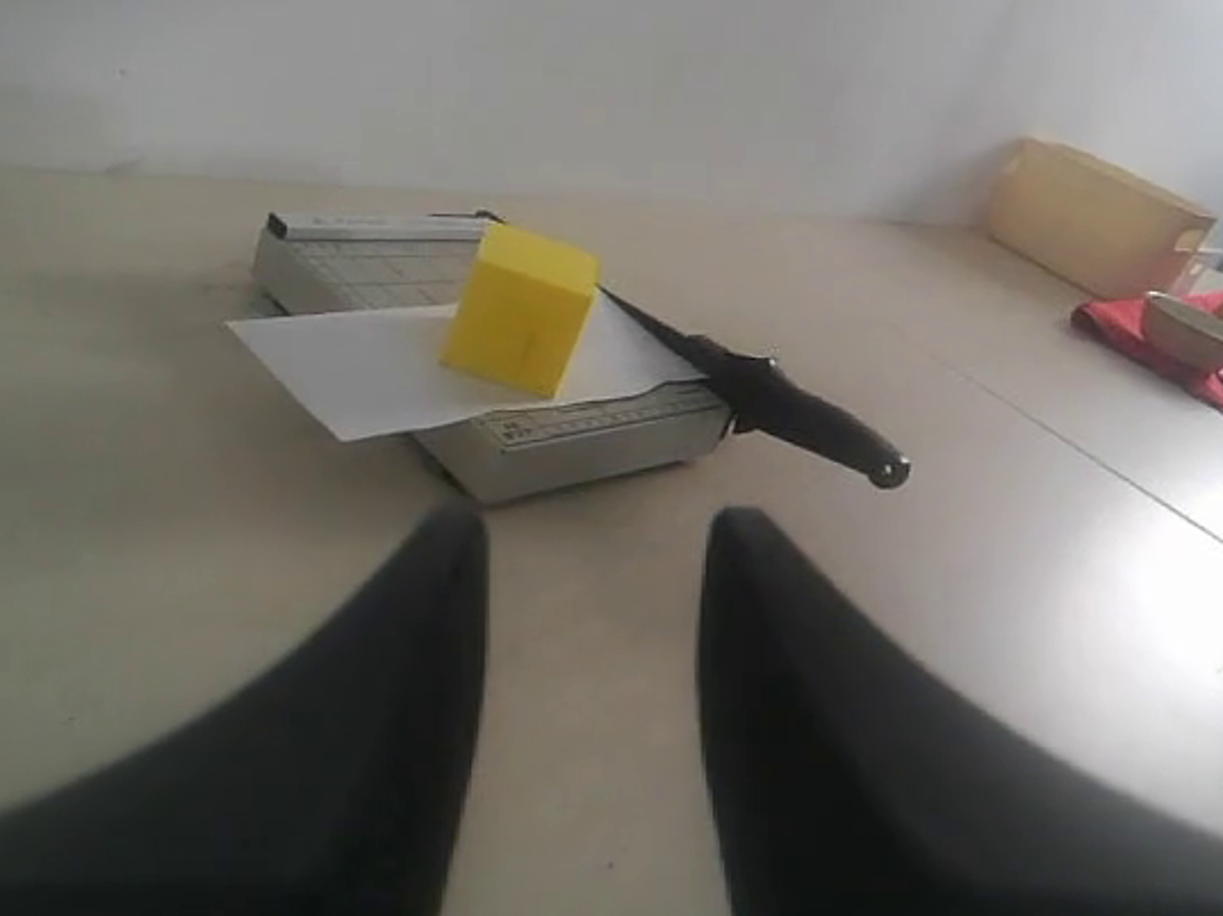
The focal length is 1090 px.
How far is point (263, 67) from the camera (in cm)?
73.0
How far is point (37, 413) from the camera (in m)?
0.468
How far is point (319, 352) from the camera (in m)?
0.517
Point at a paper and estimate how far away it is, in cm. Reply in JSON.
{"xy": [365, 370], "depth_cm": 51.7}
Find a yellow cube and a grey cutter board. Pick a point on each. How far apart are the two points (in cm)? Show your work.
Yellow cube: at (531, 290), depth ≈ 53.1 cm
Grey cutter board: at (319, 265), depth ≈ 60.0 cm
Gap in the image plane ≈ 12.1 cm
Depth gap = 60.0 - 53.1 = 6.9 cm
Distance = sqrt(gap in the image plane^2 + depth gap^2) = sqrt(12.1^2 + 6.9^2) = 13.9 cm
